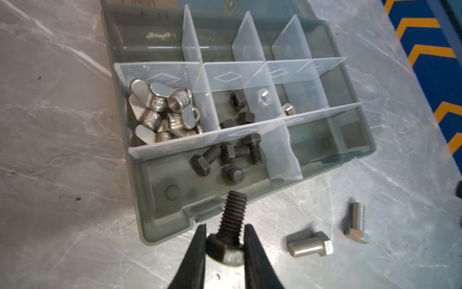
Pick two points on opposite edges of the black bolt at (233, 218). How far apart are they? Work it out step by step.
True span ≈ 1.2 cm
Opposite edges: (222, 215), (242, 221)
Span in the image = √((242 - 222)² + (221 - 215)²) = 21 px
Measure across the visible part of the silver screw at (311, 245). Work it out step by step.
True span ≈ 5.4 cm
Opposite edges: (288, 251), (331, 241)
Span in the image = √((331 - 288)² + (251 - 241)²) = 44 px
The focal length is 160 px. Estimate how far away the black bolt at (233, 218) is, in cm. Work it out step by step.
Distance from the camera = focal length · true span / span in the image = 160 · 1.2 / 21 = 9.1 cm
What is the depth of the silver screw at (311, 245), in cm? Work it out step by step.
Distance from the camera = focal length · true span / span in the image = 160 · 5.4 / 44 = 19.6 cm
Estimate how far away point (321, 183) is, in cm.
24.3
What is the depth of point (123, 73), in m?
0.137
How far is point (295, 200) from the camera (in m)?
0.222
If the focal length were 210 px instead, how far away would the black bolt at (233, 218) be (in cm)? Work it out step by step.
Distance from the camera = focal length · true span / span in the image = 210 · 1.2 / 21 = 12.0 cm
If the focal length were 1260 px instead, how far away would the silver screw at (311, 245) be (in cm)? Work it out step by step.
Distance from the camera = focal length · true span / span in the image = 1260 · 5.4 / 44 = 154.6 cm
